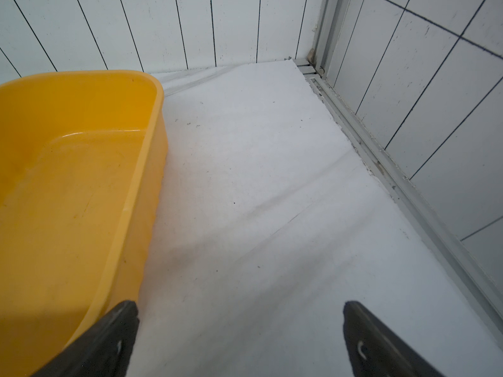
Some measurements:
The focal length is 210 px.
Prompt: How far does the hand need to go straight ahead to be even with the yellow storage box at column 41, row 198? [inches] Answer in JSON.
Response: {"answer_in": 4.4}

Prompt: sideways offset the yellow storage box at column 41, row 198 vs gripper
[inches] Answer in JSON. Positive means left.
Response: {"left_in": 7.4}

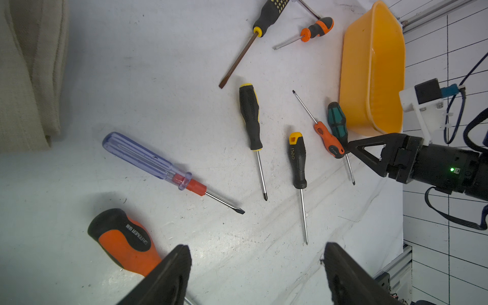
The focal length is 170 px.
Prompt: How far does the hand need to go straight ahead to be even with the green-and-black-handled screwdriver at column 336, row 122? [inches] Answer in JSON.
Response: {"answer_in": 9.9}

Prompt: sideways offset the green-and-black-handled screwdriver at column 336, row 122 vs gripper
[inches] Answer in JSON. Use signs: + is left.
Response: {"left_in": -6.4}

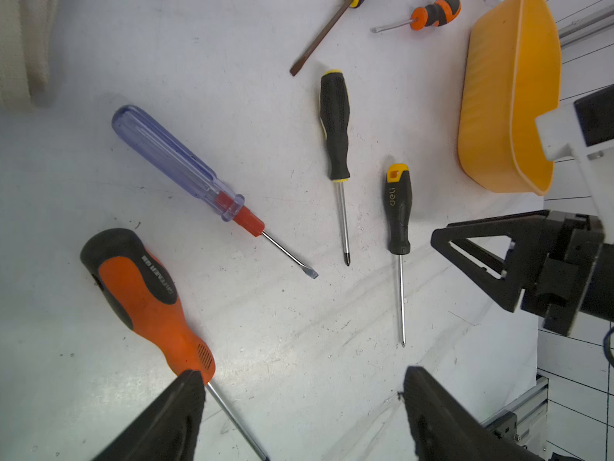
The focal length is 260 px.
Prompt: How far does the hand need to go straight ahead to be even with the orange-handled screwdriver at column 146, row 304? [inches] Answer in JSON.
Response: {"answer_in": 1.6}

Prompt: sideways offset the orange-handled screwdriver at column 146, row 304 vs gripper
[inches] Answer in JSON. Positive means left.
Response: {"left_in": 3.0}

